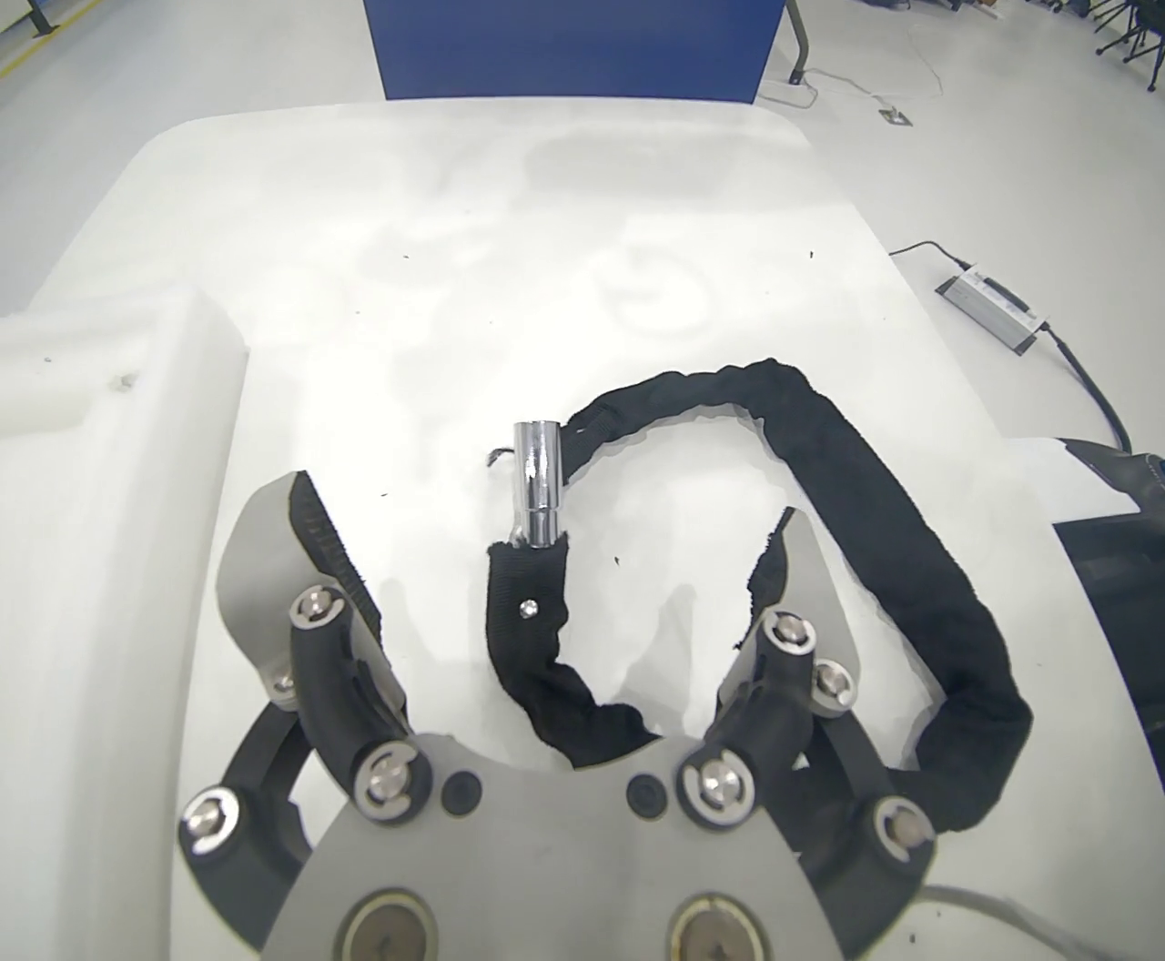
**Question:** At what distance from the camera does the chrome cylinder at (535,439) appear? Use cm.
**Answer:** 17.1 cm

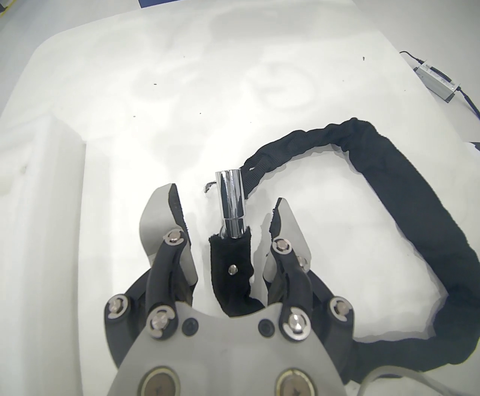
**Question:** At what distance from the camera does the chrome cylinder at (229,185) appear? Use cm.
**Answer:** 12.5 cm

